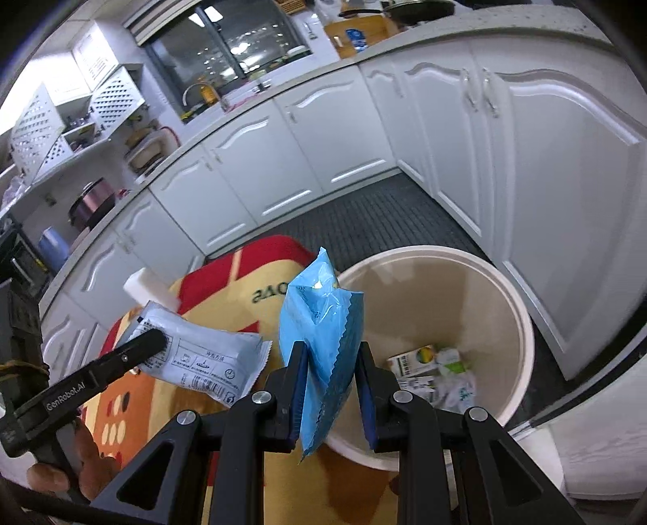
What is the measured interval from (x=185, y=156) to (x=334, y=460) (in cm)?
149.1

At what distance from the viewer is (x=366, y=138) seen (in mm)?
1175

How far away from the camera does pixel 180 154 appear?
1066mm

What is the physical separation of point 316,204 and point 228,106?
957 millimetres

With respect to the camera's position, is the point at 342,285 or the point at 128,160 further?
the point at 128,160

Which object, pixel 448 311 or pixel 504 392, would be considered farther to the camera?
pixel 448 311

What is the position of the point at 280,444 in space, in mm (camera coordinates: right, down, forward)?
(-13, 47, 62)

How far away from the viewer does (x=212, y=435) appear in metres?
0.06

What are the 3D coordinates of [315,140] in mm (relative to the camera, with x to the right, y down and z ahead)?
(-55, -778, 1161)

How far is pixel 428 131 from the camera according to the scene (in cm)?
68.6

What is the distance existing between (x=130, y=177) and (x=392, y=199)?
6.162ft

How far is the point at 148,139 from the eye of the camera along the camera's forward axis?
123.1cm

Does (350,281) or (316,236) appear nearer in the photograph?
(350,281)

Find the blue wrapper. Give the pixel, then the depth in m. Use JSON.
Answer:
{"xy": [319, 323], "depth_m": 0.112}

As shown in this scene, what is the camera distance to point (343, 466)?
214mm

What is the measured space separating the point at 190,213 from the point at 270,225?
0.53 meters

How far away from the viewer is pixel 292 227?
1.42m

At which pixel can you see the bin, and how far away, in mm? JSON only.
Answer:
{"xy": [521, 323], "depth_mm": 191}

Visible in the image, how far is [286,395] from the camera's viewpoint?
0.258 ft
